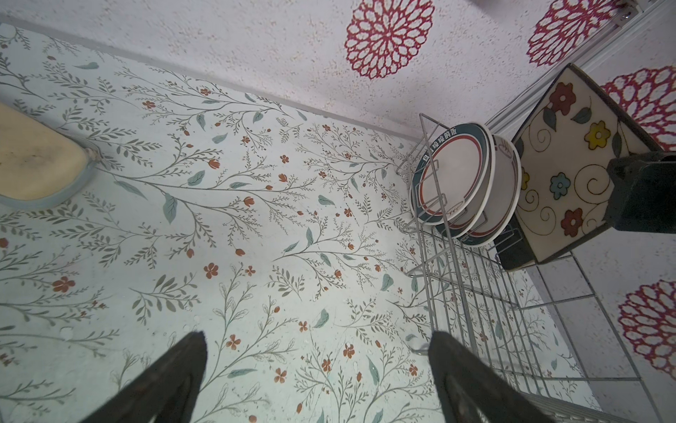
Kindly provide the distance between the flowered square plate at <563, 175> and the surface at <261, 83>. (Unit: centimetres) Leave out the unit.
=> 56.1
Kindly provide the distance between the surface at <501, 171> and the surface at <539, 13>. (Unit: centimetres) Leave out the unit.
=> 33.5
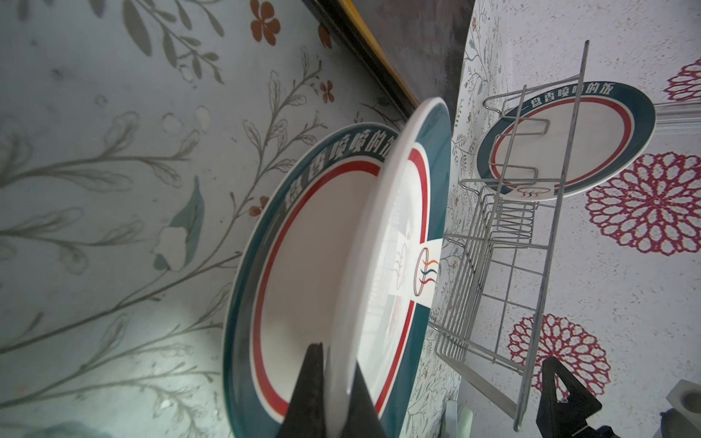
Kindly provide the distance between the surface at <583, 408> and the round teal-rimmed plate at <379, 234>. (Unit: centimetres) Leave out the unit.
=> 38.7
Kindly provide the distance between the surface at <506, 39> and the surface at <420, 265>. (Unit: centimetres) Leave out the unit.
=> 52.9
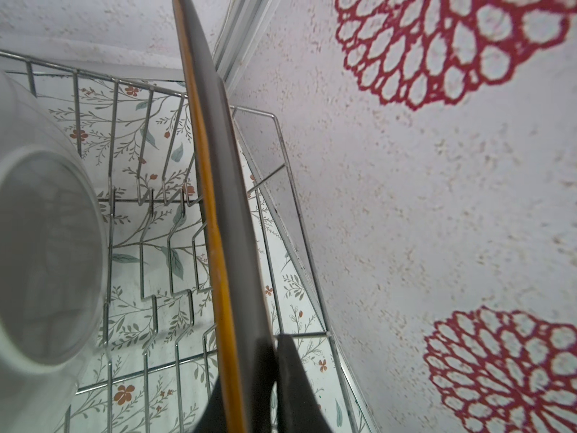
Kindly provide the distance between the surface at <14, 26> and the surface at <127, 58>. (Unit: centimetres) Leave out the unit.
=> 11.6
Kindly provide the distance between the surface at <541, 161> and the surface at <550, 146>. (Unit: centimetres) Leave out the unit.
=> 1.1
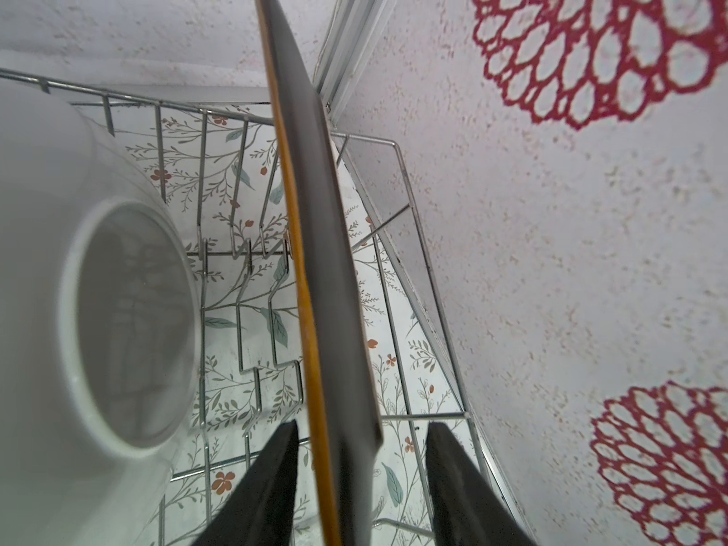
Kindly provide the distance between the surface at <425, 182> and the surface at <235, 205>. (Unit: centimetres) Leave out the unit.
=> 21.7
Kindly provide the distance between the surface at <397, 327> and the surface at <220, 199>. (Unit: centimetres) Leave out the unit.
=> 22.2
